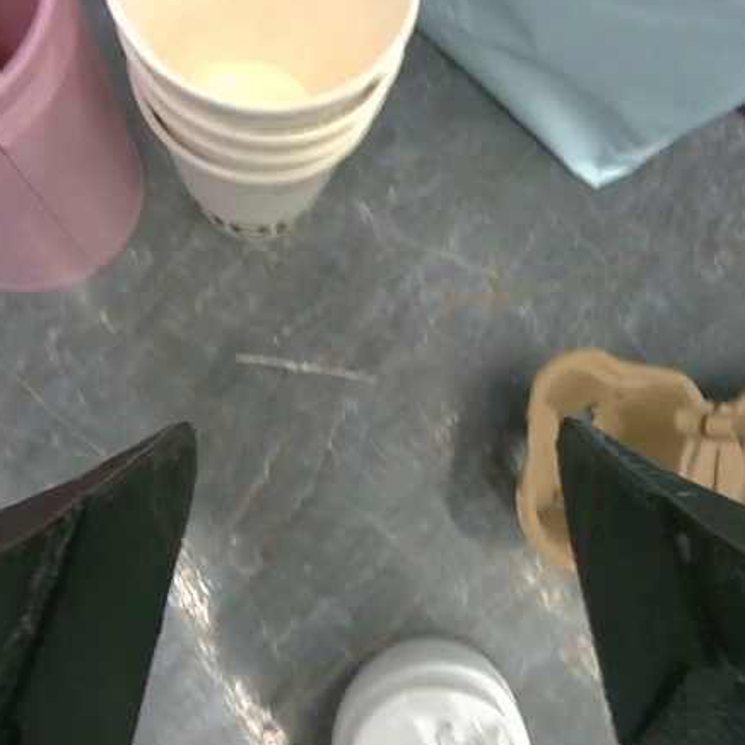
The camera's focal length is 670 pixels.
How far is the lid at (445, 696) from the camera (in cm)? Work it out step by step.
Actual size: about 7.9 cm
Edges: (344, 696), (513, 696)
Size in pixels = 513 - 344 = 169 px
Distance = focal length * actual size / size in pixels = 670 * 7.9 / 169 = 31.3 cm
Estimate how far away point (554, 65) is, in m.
0.290
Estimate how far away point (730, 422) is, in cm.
33.9
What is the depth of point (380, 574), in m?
0.327
